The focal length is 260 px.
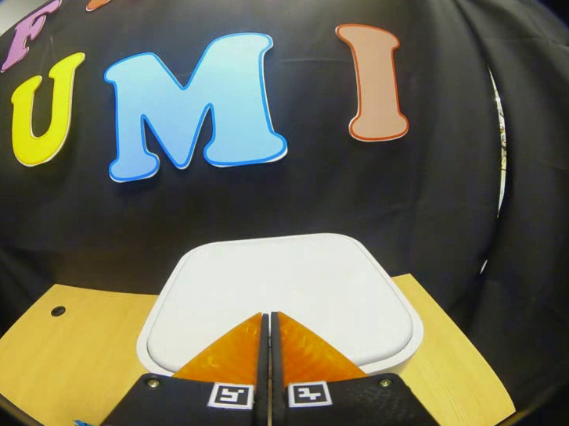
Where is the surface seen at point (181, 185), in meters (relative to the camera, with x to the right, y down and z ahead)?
(-0.200, -0.061, 0.457)

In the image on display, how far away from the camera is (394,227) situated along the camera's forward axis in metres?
0.567

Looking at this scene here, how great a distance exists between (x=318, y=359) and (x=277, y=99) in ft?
1.498

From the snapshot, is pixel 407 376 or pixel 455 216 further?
pixel 455 216

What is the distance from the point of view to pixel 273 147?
441 mm

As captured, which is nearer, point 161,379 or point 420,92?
point 161,379

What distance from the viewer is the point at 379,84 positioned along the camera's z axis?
43.4 centimetres

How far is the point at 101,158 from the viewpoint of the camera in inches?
16.28

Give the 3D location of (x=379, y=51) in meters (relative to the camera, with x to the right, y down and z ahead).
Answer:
(0.217, -0.395, 0.407)

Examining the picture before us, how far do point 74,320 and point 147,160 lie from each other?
1.727 ft

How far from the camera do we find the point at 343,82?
1.398ft

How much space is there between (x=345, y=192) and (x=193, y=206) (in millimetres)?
315

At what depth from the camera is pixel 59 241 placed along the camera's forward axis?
1.532 ft

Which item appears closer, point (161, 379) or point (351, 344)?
point (161, 379)

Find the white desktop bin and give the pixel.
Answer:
(313, 273)

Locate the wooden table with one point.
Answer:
(78, 359)

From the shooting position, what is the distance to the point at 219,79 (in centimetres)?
39.2

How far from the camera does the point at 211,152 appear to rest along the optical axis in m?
0.431

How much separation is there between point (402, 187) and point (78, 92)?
795 millimetres
